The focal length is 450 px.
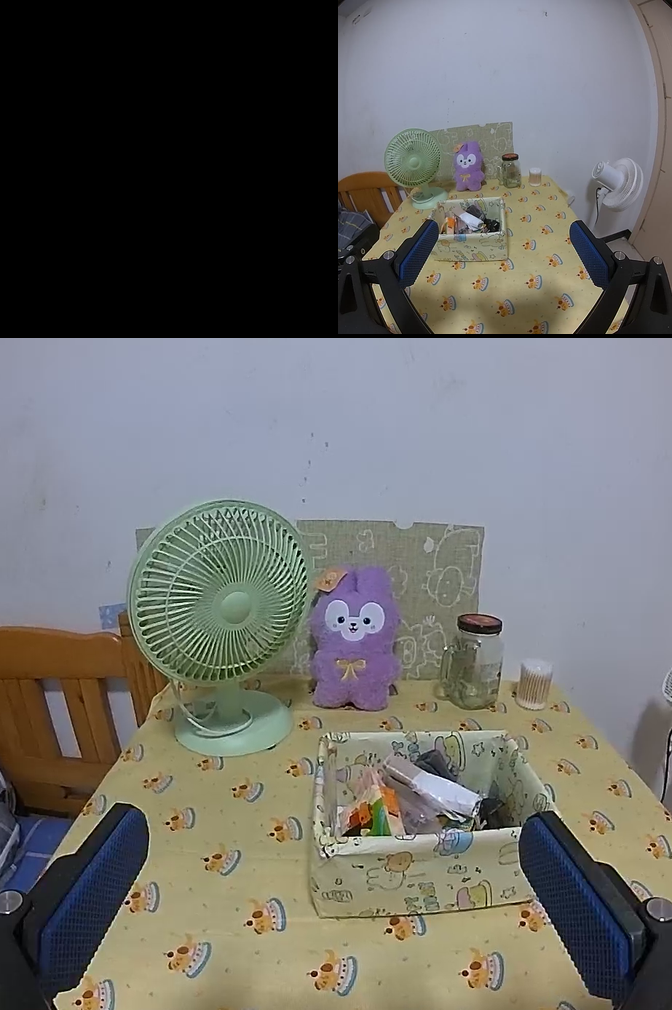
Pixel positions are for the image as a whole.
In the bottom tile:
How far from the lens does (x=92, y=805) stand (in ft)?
1.517

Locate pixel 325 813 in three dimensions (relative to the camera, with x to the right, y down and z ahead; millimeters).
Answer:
(-8, 110, 340)

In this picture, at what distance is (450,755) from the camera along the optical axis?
444mm

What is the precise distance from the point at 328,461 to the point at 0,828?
0.940 metres

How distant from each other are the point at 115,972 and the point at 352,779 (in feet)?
0.969

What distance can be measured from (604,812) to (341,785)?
0.316 m

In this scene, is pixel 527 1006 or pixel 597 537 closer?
pixel 527 1006

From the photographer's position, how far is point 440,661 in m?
0.796

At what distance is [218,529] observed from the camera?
441 millimetres

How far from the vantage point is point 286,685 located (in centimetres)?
76.7

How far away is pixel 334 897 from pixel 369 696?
0.399 metres

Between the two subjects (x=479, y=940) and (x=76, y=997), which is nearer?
(x=76, y=997)

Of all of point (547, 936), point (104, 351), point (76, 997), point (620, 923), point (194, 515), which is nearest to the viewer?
point (620, 923)

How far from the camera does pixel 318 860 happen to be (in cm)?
30.5

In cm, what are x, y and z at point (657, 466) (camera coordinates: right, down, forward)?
(62.8, -40.6, 64.1)

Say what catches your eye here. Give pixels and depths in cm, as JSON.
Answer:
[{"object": "desk fan", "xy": [221, 615], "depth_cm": 46.0}, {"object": "cartoon-print cloth", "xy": [327, 972], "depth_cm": 29.0}, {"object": "plush toy", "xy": [354, 640], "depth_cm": 67.3}]

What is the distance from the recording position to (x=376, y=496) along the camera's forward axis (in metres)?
0.685

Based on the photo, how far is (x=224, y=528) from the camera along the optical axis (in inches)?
17.52
